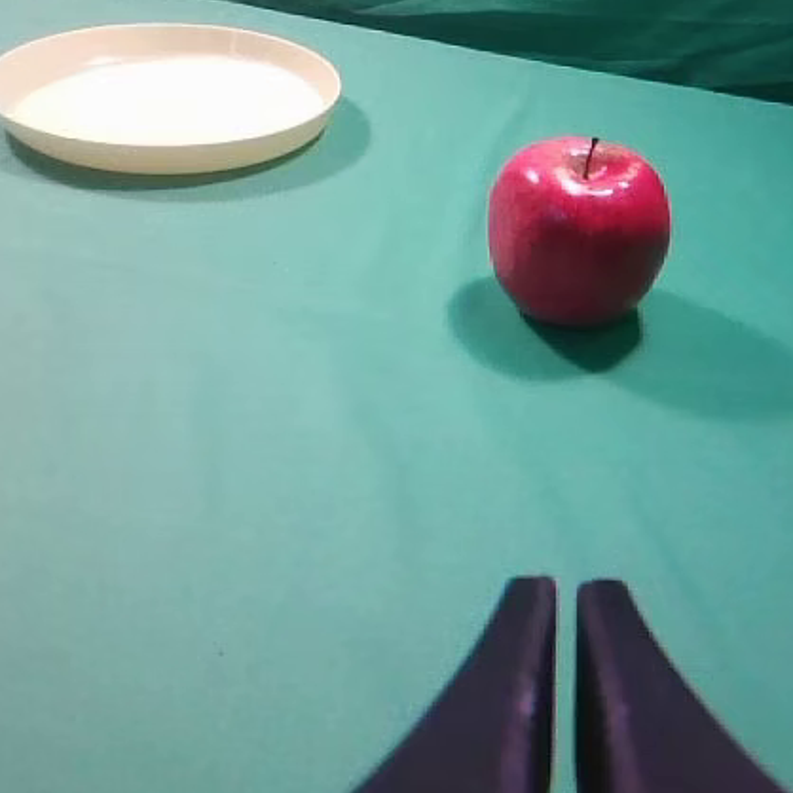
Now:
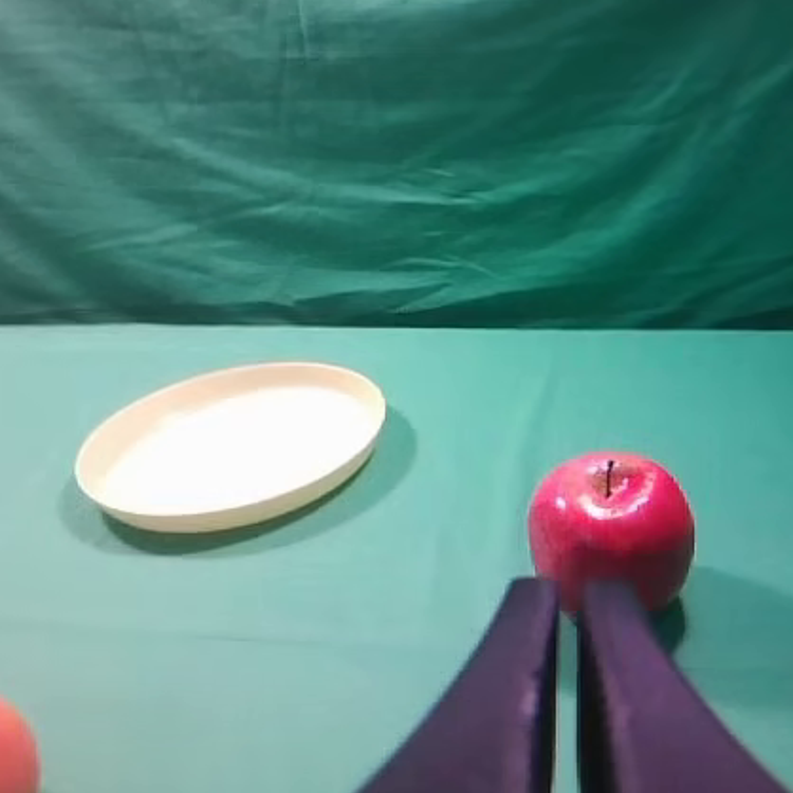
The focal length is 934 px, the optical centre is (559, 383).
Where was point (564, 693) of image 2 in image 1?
[505, 375]
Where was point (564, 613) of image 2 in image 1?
[513, 302]
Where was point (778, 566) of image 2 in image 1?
[745, 302]
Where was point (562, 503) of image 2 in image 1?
[533, 175]
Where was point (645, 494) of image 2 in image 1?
[627, 179]
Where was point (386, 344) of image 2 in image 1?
[349, 40]
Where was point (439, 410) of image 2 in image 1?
[400, 110]
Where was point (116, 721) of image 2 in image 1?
[3, 324]
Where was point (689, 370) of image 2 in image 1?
[677, 121]
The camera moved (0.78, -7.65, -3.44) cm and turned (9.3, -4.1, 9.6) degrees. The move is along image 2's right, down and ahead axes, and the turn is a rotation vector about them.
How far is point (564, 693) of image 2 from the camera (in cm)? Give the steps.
Match in image 1: (505, 375)
Lens distortion: small
Corrected for the turn = (505, 375) rotated by (-9.3, 4.1, -9.6) degrees = (584, 531)
Shift in y = 531 - 693 = -162 px
Pixels from centre = 531 - 383 = 148 px
Depth = (focal length * move down - pixels from centre * move ahead) / shift = (934 * (-7.65) - 148 * (-3.44)) / (-162) = (-7145.1 - (-509.12)) / (-162) = -6635.98 / (-162) = 41.0 cm
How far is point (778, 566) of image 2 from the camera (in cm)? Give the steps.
Match in image 1: (745, 302)
Lens distortion: small
Corrected for the turn = (745, 302) rotated by (-9.3, 4.1, -9.6) degrees = (811, 417)
Shift in y = 417 - 566 = -149 px
Pixels from centre = 417 - 383 = 34 px
Depth = (focal length * move down - pixels from centre * move ahead) / shift = (934 * (-7.65) - 34 * (-3.44)) / (-149) = (-7145.1 - (-116.96)) / (-149) = -7028.14 / (-149) = 47.2 cm
